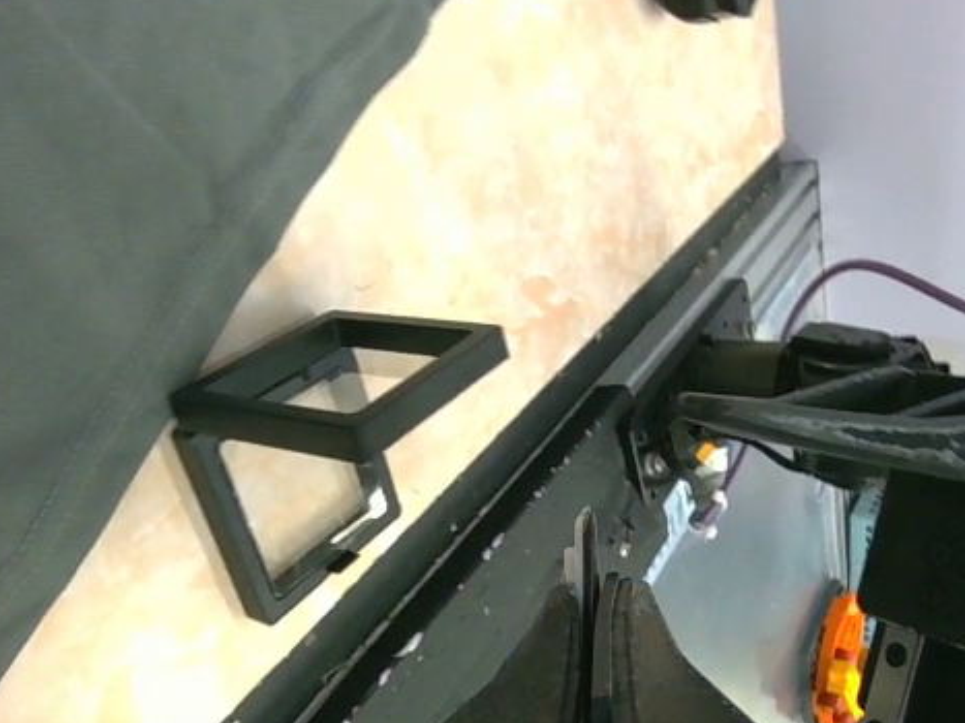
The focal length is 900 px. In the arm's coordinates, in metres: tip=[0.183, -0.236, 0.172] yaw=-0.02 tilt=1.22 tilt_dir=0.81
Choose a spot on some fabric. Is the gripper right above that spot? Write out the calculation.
Fabric: pixel (19, 162)
Where the gripper would land: (56, 525)
Error right in the picture ≈ -0.006 m
Error up in the picture ≈ 0.088 m
Picture right, in the arm's axes = (cos(yaw), sin(yaw)) = (cos(-0.02), sin(-0.02)) = (1.000, -0.020)
Picture up, in the arm's axes = (-sin(yaw), cos(yaw)) = (0.020, 1.000)
Move = error right × picture right + error up × picture up = -0.006 × (1.000, -0.020) + 0.088 × (0.020, 1.000) = (-0.004, 0.088) m
Target = tip + move = (0.183, -0.236) + (-0.004, 0.088) = (0.179, -0.148) m
Length of the move = √((-0.004)² + 0.088²) = 0.088 m
Lined up (within 0.02 m)? 0.088 ≥ 0.02, so no
